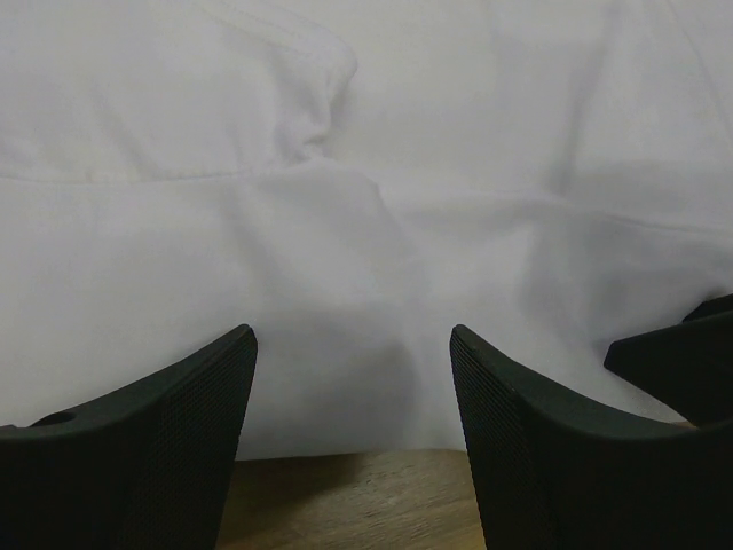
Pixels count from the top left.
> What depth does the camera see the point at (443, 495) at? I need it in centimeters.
17.6 centimeters
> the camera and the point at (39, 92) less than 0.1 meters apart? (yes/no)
No
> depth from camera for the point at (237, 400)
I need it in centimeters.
12.9 centimeters
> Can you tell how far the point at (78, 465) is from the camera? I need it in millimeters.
61 millimeters
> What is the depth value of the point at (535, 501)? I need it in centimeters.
7.5 centimeters
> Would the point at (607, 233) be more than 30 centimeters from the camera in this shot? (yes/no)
No
